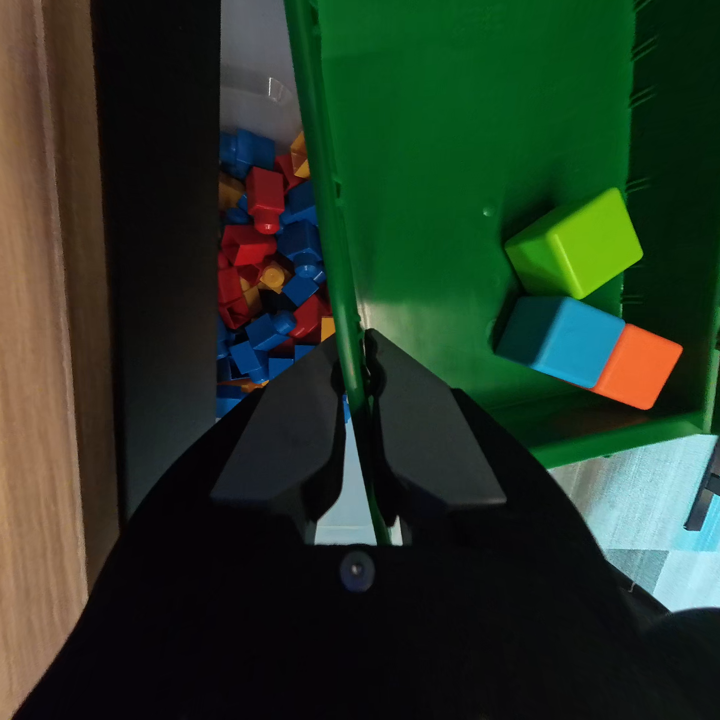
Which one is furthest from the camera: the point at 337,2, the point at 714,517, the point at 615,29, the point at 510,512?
the point at 714,517

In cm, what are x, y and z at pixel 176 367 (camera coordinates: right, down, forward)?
(-5.2, 0.2, 8.5)

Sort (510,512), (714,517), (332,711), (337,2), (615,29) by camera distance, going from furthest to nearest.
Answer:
(714,517) → (615,29) → (337,2) → (510,512) → (332,711)

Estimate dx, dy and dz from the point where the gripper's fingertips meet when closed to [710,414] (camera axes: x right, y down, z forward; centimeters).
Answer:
(20.1, 4.6, 2.0)

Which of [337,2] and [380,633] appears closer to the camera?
[380,633]

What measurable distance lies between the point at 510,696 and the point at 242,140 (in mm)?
408

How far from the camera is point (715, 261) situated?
15.7 centimetres

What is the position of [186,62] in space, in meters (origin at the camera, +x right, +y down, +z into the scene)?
(-0.044, -0.075, 0.076)

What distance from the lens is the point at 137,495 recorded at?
72 millimetres

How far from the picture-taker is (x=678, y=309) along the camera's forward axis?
0.574ft

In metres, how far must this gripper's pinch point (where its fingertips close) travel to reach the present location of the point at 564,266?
0.11

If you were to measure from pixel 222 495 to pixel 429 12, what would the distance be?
0.23m

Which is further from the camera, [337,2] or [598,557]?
[337,2]

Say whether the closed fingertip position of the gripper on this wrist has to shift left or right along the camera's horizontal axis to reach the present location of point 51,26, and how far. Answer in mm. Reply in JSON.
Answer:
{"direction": "left", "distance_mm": 43}

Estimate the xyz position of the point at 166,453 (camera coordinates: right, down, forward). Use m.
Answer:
(-0.054, 0.026, 0.084)

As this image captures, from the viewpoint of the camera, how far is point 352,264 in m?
0.17

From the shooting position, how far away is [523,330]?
0.17 m

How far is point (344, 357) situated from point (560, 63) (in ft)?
0.68

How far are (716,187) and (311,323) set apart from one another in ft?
1.10

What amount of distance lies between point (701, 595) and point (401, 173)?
9.372 ft

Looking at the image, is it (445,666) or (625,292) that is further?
(625,292)

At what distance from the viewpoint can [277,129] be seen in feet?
1.02

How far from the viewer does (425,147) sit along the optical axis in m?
0.16

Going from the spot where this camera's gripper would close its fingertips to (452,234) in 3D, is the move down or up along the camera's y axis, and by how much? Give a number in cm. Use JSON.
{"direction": "up", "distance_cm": 5.8}

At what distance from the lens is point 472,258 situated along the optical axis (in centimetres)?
18.1

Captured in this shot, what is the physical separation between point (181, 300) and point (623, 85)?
25.9 cm

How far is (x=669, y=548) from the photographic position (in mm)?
1622
